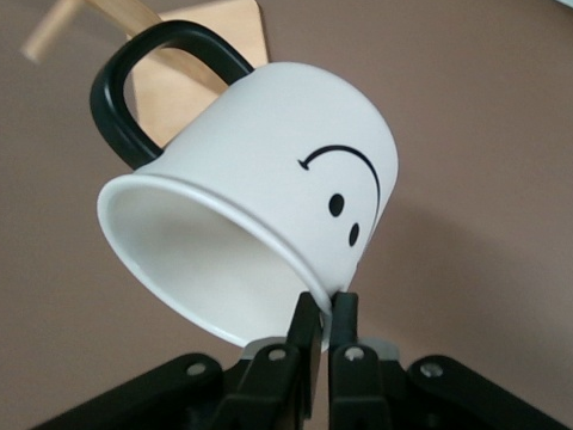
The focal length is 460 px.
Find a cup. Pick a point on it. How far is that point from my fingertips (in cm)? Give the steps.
Where the fingertips would meet: at (326, 335), depth: about 16.4 cm
Cup: at (258, 208), depth: about 13.7 cm
Forward = object depth - fingertip depth = 13.7 - 16.4 = -2.7 cm
Right of the fingertips: about -1.9 cm
Down from the fingertips: about -4.8 cm
Distance = sqrt(forward^2 + right^2 + down^2) = sqrt((-2.7)^2 + (-1.9)^2 + (-4.8)^2) = 5.8 cm
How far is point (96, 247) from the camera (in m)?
0.53
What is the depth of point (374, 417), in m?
0.09
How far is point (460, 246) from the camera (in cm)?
50.5
